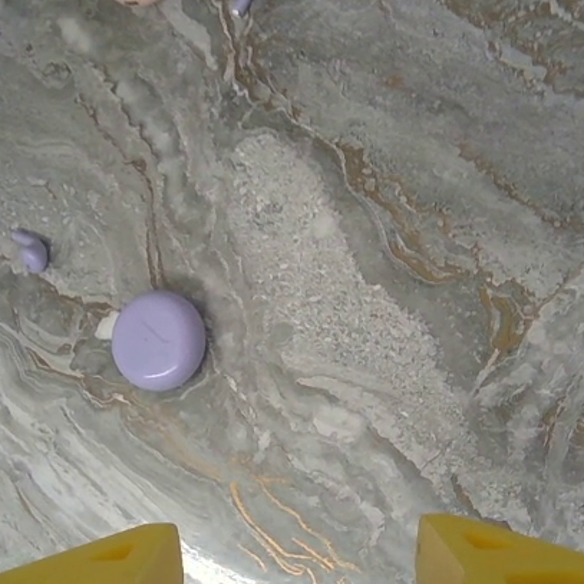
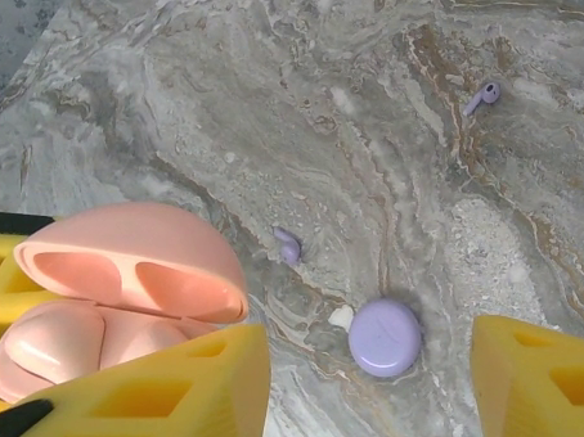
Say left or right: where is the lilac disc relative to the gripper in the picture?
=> right
